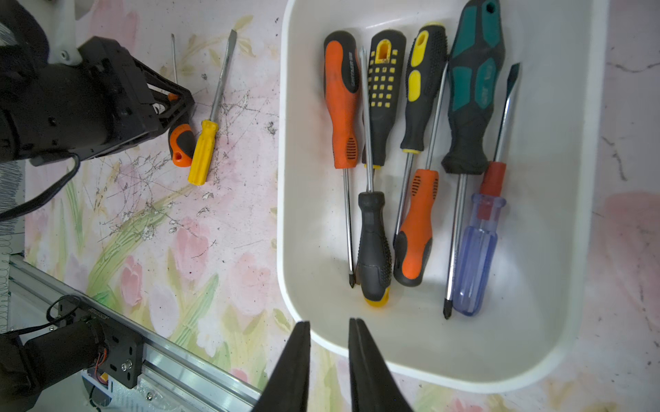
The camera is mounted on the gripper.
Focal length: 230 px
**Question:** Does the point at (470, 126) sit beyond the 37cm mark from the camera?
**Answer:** no

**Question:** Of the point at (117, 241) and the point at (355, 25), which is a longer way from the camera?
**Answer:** the point at (117, 241)

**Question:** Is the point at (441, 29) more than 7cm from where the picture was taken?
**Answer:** yes

